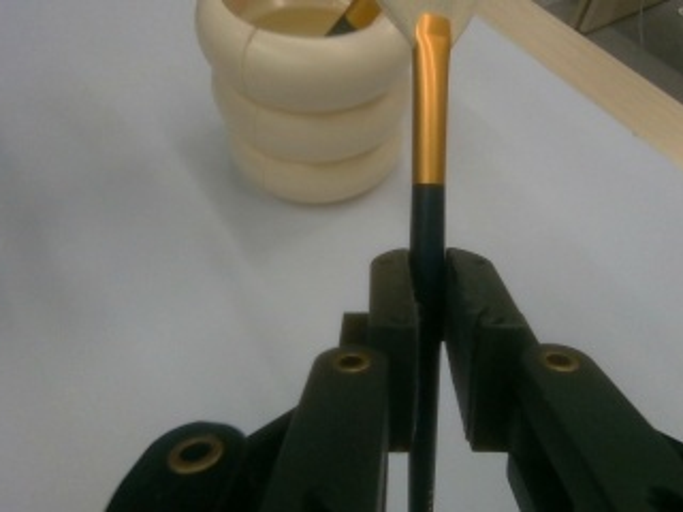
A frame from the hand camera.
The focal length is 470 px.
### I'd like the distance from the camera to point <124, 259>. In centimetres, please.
24.7

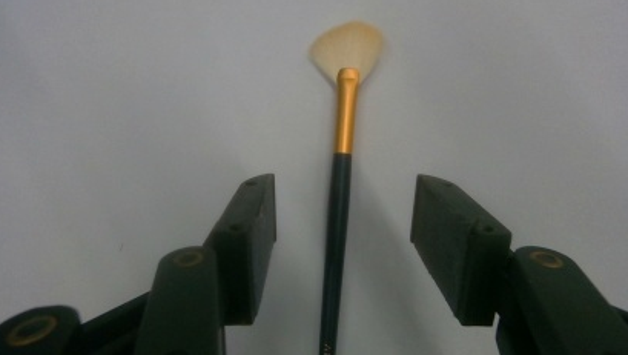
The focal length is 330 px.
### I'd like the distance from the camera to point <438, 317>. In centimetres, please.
12.8

